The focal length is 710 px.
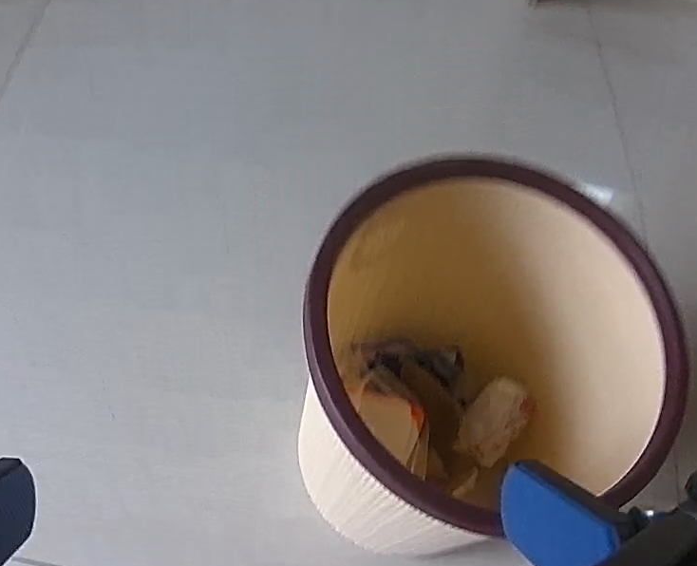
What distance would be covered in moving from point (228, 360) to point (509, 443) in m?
0.260

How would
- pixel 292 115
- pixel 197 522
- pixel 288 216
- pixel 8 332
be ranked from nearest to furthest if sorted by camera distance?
pixel 197 522, pixel 8 332, pixel 288 216, pixel 292 115

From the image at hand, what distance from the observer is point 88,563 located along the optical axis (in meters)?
0.519

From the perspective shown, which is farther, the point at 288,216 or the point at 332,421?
the point at 288,216

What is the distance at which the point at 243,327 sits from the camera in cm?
65.0

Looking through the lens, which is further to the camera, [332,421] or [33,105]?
[33,105]

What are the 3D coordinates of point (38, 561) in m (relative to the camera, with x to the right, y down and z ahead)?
(-0.251, 0.230, 0.511)

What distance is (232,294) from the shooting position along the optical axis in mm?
665

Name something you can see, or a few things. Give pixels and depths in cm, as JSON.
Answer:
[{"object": "trash bin", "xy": [641, 292], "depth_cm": 44.8}, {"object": "pale tiled floor", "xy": [100, 216], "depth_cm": 68.3}]

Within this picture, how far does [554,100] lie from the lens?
0.882 meters

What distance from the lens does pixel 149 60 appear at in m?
0.801

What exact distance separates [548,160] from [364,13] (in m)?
0.313

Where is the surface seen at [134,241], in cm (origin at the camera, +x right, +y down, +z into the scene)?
(-21.0, -4.1, 67.6)

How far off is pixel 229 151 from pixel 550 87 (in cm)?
43.9

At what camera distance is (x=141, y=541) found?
537 mm

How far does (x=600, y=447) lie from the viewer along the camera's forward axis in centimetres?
47.8

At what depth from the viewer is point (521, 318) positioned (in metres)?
0.561

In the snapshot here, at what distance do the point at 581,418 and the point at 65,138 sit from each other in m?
0.593
